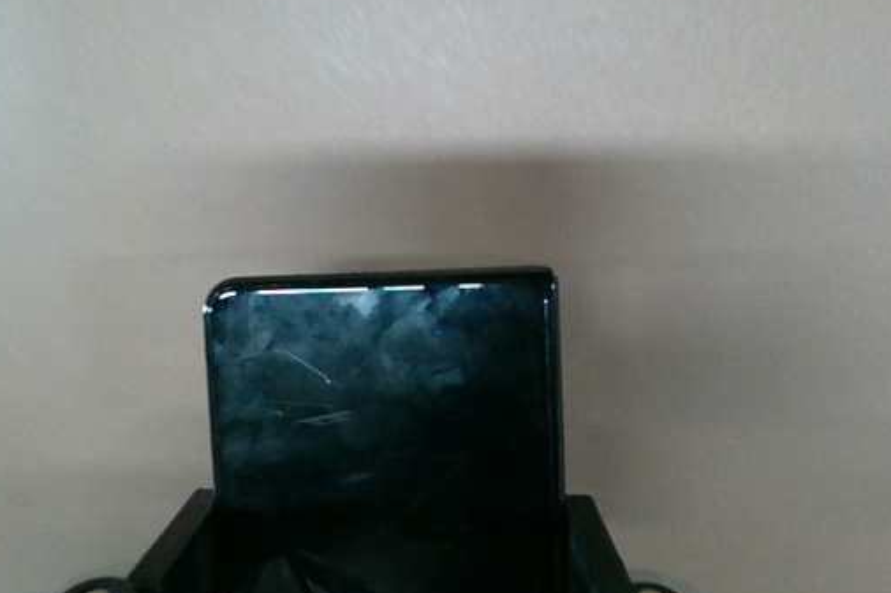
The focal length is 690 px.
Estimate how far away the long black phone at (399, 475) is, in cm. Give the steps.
True span ~ 7.0 cm
Opposite edges: (216, 482), (561, 470)
Span in pixels = sqrt((561 - 216)**2 + (482 - 470)**2) = 345 px
Depth = focal length * true span / span in pixels = 690 * 7.0 / 345 = 14.0 cm
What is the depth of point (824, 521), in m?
0.20
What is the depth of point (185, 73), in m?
0.19
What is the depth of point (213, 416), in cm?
13.9
